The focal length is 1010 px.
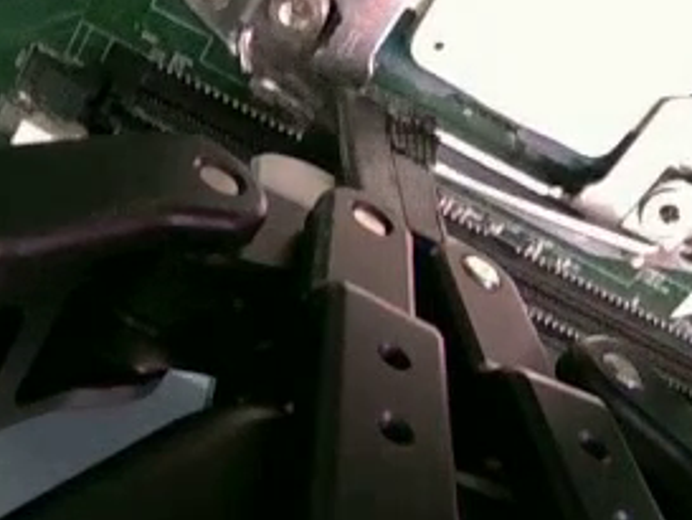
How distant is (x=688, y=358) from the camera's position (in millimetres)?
188

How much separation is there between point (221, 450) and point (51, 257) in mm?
23

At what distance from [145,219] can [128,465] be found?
2.8 cm

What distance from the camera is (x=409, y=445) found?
84 mm

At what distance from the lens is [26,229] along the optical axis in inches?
3.44

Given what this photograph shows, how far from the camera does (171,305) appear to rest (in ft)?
0.352

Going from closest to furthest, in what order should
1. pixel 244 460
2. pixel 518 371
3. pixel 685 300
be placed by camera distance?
pixel 244 460, pixel 518 371, pixel 685 300

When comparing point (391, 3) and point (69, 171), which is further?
point (391, 3)

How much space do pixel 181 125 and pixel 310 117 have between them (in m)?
0.021

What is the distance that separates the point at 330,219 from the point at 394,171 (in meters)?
0.026

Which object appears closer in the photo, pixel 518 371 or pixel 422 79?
pixel 518 371

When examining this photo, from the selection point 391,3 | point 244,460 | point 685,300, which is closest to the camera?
point 244,460

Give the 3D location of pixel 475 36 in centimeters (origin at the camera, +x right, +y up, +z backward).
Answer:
(1.9, 3.3, -14.8)

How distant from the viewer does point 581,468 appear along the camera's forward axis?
0.092m

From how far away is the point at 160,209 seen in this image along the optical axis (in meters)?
0.100

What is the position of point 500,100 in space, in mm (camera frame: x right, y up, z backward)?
(24, 25, -154)

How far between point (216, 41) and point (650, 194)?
2.94 inches

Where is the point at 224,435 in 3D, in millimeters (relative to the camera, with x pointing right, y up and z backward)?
(-10, -15, -85)

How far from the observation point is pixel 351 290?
10.0 centimetres

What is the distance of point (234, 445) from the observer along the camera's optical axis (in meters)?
0.085

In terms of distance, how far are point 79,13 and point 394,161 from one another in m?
0.056

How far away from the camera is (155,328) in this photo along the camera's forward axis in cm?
10.8

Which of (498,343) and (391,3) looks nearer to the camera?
(498,343)
